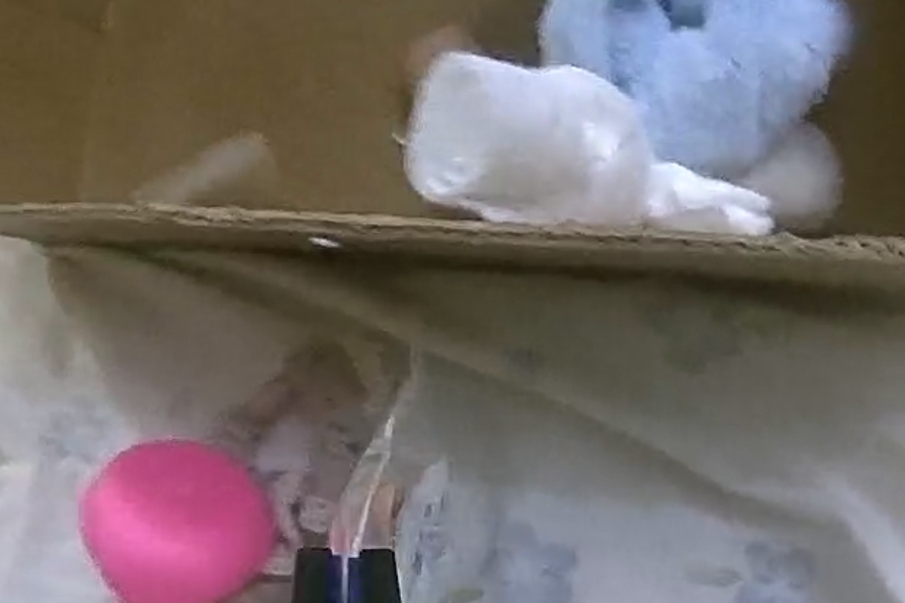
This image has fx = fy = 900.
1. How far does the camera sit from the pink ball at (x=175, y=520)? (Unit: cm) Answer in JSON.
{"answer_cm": 19.1}
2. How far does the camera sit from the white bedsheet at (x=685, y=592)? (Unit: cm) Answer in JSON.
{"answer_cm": 18.2}
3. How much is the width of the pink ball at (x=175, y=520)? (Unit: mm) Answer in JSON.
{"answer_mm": 42}
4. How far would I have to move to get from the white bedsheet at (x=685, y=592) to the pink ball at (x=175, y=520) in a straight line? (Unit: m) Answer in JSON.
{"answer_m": 0.113}
